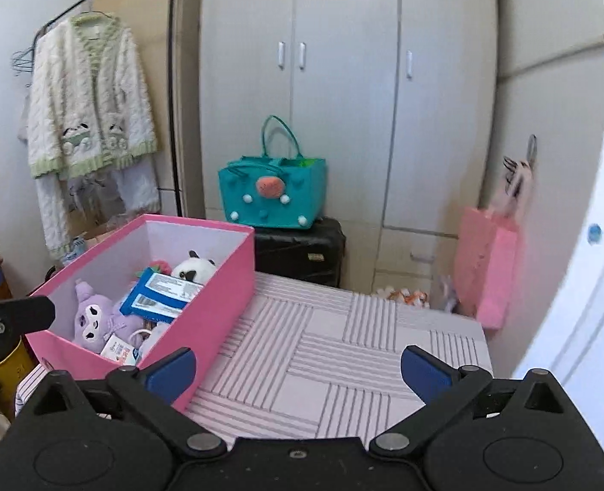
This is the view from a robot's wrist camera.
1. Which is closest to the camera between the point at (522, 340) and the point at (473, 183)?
the point at (522, 340)
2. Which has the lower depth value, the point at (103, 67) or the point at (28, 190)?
the point at (103, 67)
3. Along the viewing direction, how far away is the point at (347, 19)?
approximately 860 mm
